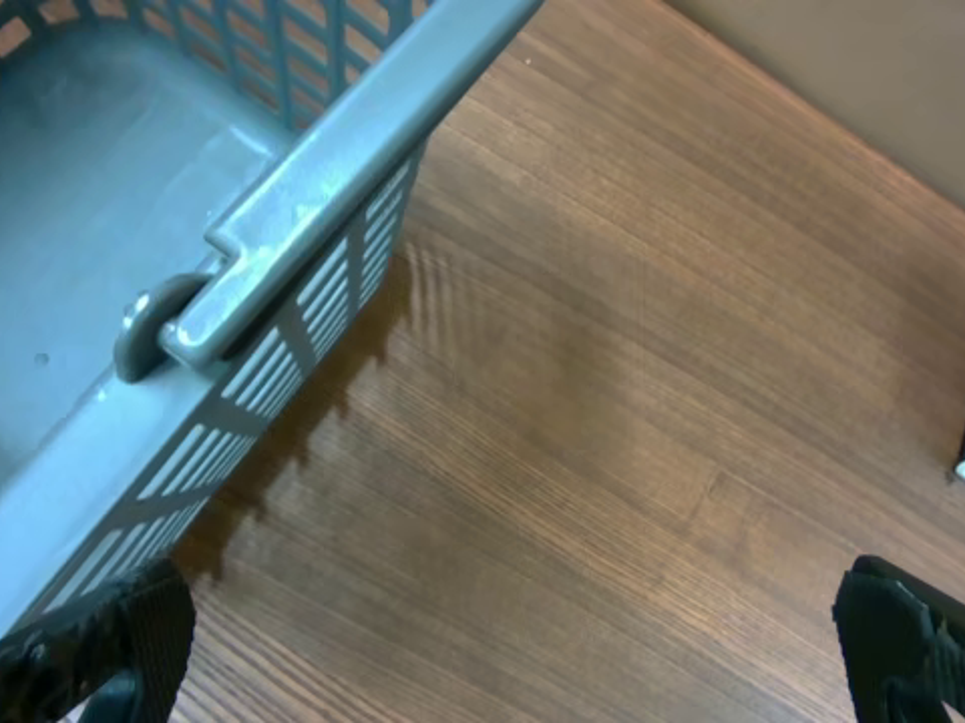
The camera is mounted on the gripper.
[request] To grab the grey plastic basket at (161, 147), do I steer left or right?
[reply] left
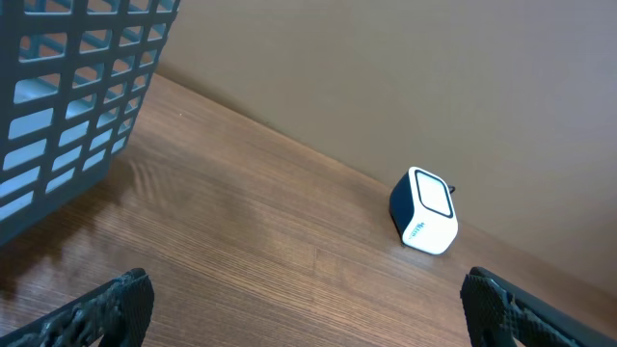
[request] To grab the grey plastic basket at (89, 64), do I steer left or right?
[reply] left
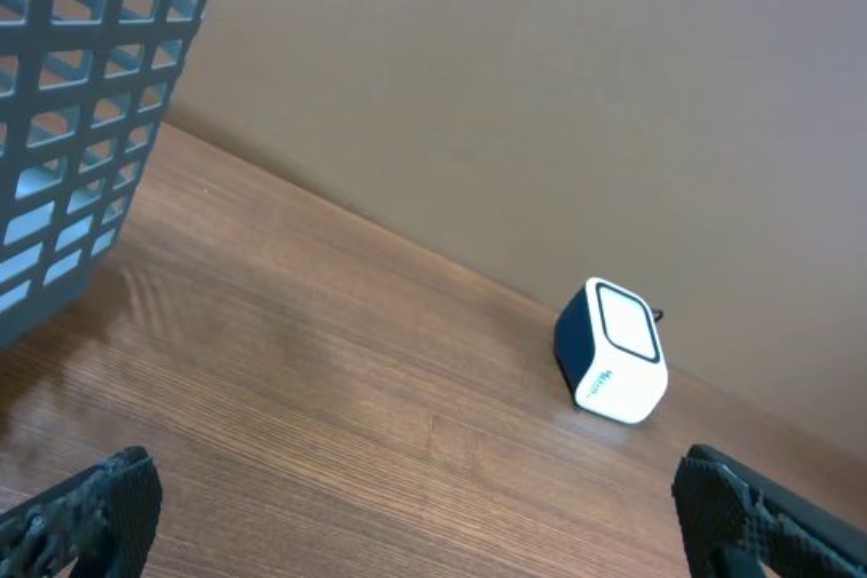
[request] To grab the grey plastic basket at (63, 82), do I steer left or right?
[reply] left
